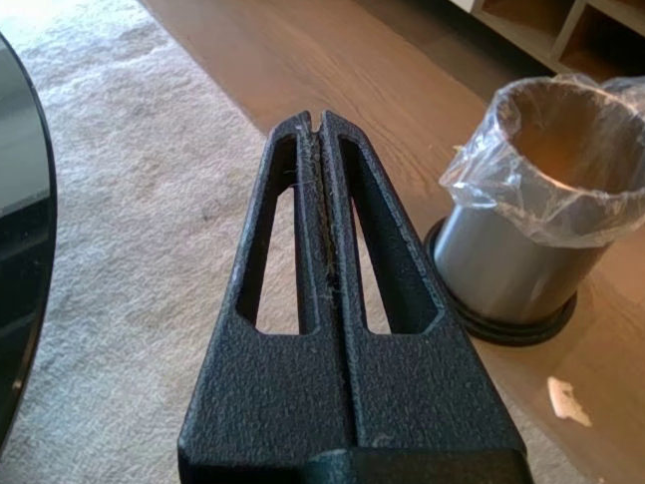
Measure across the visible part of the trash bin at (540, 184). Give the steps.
Real size ~ 18.1 cm
Edges: (476, 131), (611, 242)
Size in pixels = sqrt((611 - 476)**2 + (242 - 131)**2) = 175 px
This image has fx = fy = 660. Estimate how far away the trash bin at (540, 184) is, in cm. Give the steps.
Depth = focal length * real size / size in pixels = 660 * 18.1 / 175 = 68.3 cm
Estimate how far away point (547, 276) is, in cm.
81.1
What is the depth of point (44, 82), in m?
1.197
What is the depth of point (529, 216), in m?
0.653
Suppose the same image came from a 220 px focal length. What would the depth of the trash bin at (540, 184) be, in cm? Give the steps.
Depth = focal length * real size / size in pixels = 220 * 18.1 / 175 = 22.8 cm
